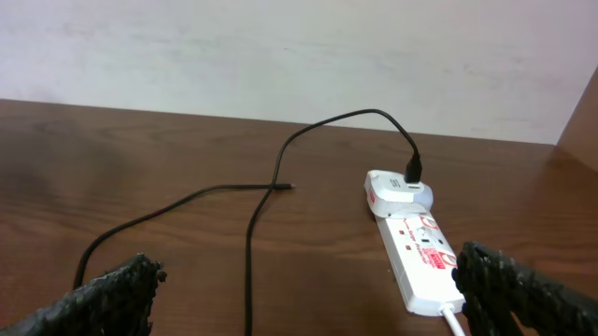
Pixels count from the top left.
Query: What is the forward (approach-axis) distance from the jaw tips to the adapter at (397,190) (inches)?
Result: 8.8
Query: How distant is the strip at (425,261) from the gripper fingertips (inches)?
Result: 9.0
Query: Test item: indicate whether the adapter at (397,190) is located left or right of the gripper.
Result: right
